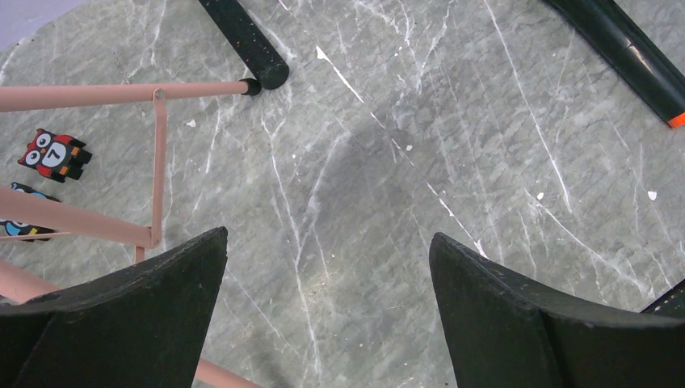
Determine whether the owl sticker at <54, 156> is positioned at a distance of less than 0.24m from the camera. True or false? Answer: false
How far away does the spot at <502, 61> sit from the point where this was shot, in m? Number only. Answer: 0.401
Of the two, the spot at <35, 270> and the spot at <505, 307>, which one is farther back? Answer: spot at <35, 270>
The spot at <332, 121> — depth, in m? Number only. Answer: 0.401
